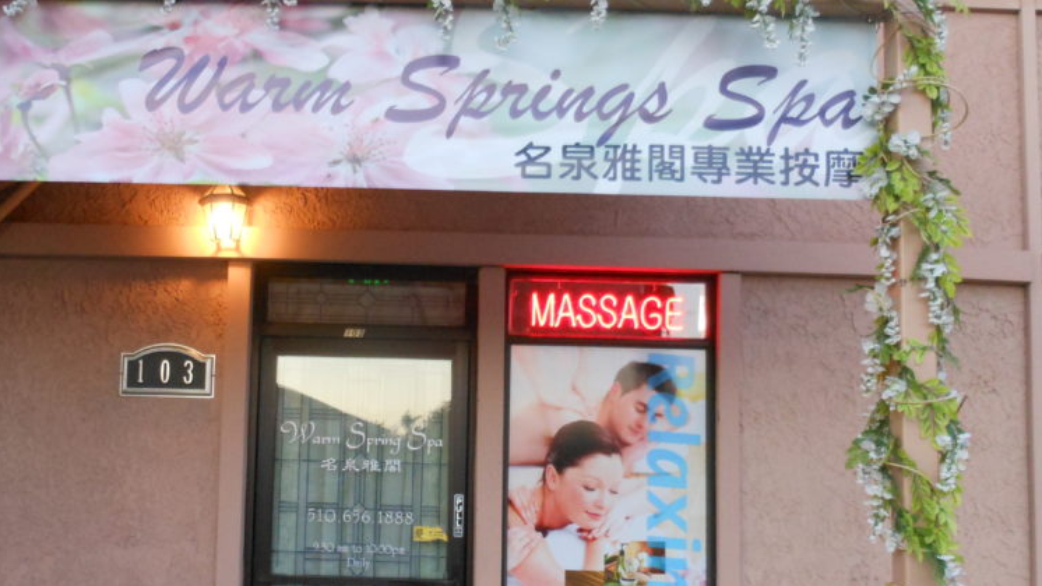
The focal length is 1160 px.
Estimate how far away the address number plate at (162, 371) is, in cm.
494.8
